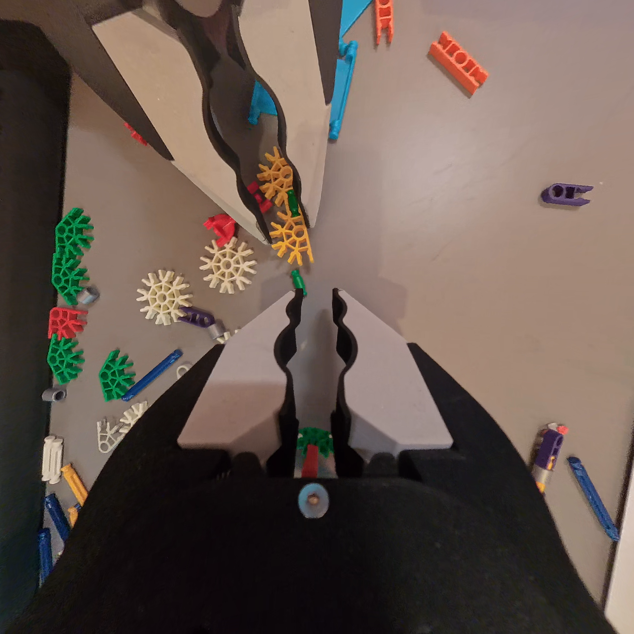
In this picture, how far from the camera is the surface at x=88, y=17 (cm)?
Close to 8.1 cm.

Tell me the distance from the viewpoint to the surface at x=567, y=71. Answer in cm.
Somewhere near 15.6 cm.

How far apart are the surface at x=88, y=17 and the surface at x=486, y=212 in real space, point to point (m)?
Around 0.196 m.

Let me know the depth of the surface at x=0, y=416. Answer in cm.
It's 18.4 cm away.

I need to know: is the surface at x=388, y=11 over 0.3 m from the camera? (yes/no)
no

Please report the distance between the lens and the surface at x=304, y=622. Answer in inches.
1.5 in, roughly.

